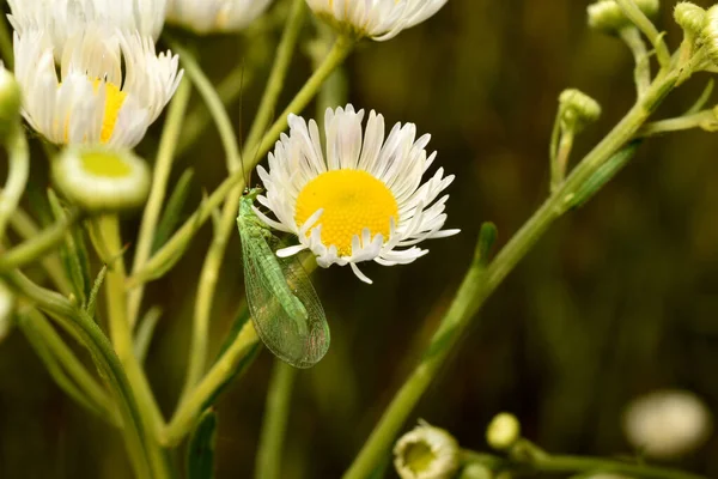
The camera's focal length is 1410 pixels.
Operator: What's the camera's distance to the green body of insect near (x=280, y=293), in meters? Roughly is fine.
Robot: 0.11 m.
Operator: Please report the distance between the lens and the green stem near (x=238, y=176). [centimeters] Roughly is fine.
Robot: 11 cm.
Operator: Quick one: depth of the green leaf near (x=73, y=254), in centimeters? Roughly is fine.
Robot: 10 cm.
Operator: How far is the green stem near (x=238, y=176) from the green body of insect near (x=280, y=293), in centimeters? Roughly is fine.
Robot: 1 cm.
